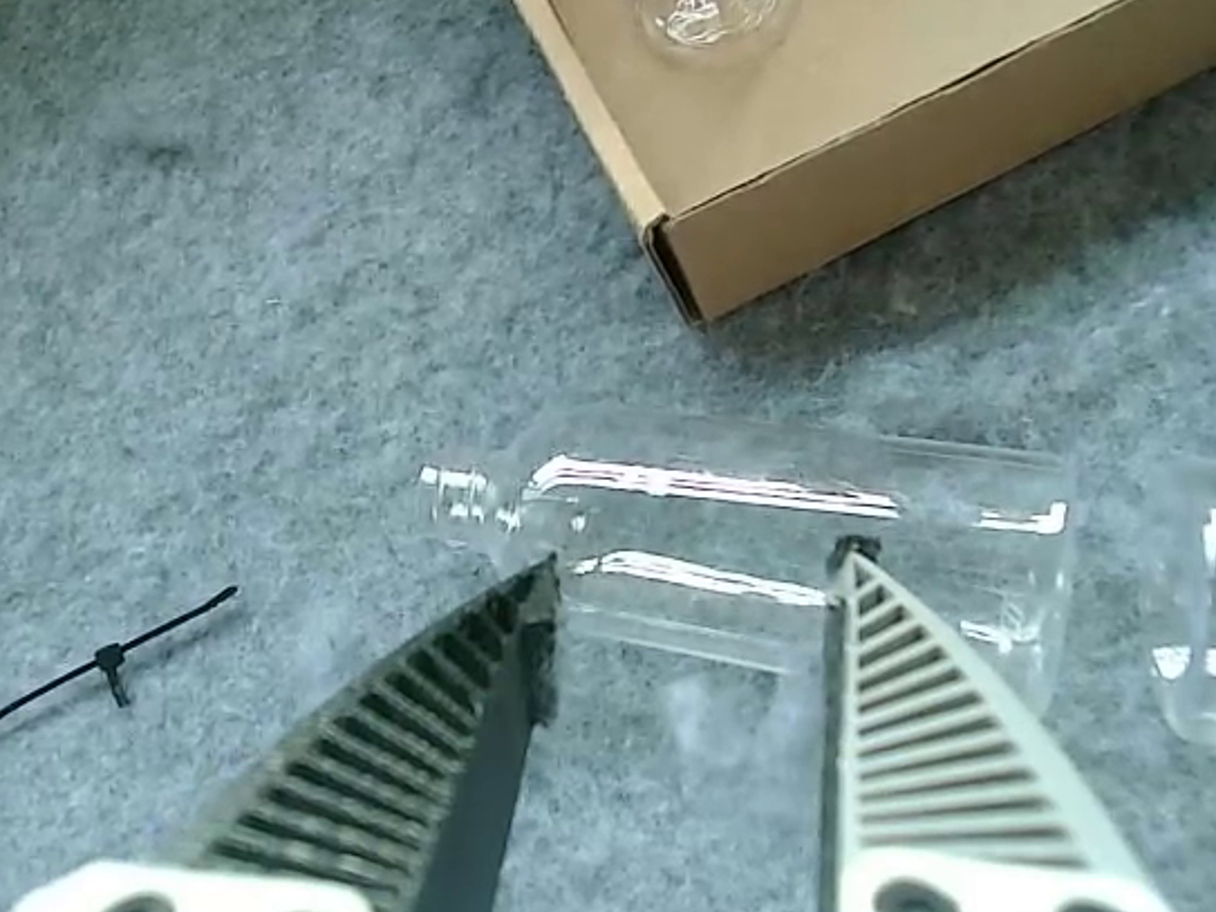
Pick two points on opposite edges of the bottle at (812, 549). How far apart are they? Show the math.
Physical size ~ 12.6 cm
Endpoints: (427, 495), (1068, 585)
Size in pixels = sqrt((1068 - 427)**2 + (585 - 495)**2) = 647 px
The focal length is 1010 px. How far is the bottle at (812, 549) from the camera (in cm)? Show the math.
Depth = focal length * physical size / size in pixels = 1010 * 12.6 / 647 = 19.7 cm
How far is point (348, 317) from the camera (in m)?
0.239
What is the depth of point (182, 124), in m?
0.277
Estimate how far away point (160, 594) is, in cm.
23.2
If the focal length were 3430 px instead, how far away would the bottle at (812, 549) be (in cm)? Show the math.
Depth = focal length * physical size / size in pixels = 3430 * 12.6 / 647 = 66.8 cm
